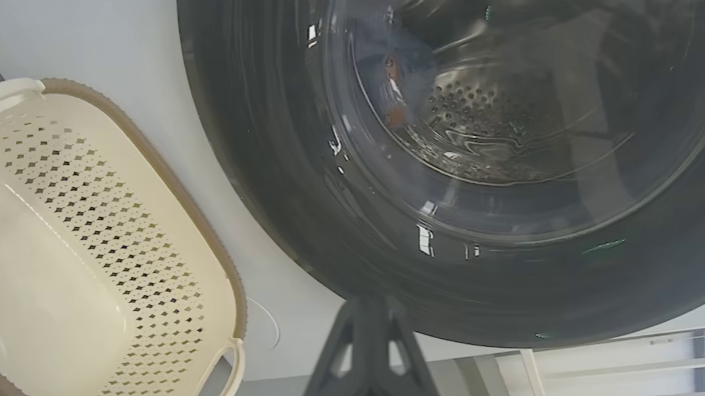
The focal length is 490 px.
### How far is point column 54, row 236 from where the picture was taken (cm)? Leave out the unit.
48.5

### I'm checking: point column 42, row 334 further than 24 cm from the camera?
Yes

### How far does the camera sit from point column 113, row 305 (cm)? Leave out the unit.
51.9

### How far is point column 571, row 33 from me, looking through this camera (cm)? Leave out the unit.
34.3

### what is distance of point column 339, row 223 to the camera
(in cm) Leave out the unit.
40.0

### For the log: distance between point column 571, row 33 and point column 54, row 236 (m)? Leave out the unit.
0.490

